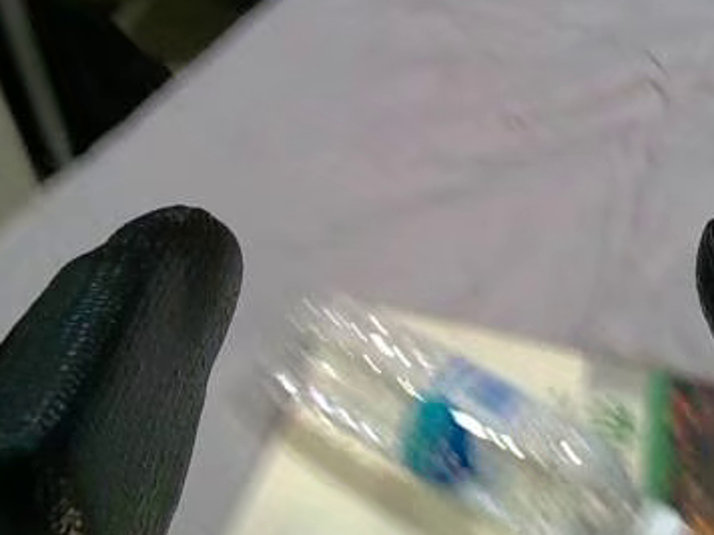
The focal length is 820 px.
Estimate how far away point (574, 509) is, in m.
0.355
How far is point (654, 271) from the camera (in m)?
0.481
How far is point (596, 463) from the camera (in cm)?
37.2
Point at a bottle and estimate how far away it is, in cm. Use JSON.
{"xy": [370, 383], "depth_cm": 41.0}
